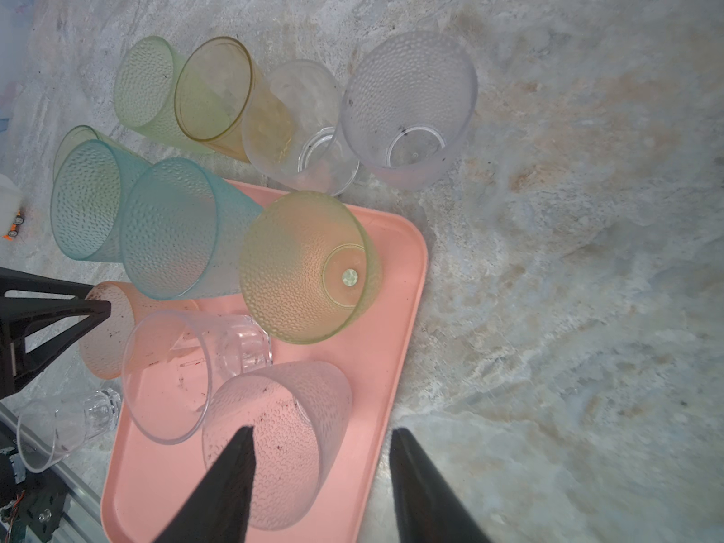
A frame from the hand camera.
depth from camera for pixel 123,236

173 millimetres

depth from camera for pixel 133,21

353 millimetres

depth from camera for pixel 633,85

219 millimetres

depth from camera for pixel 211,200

157 millimetres

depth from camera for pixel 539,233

226 millimetres

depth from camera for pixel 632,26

221 millimetres

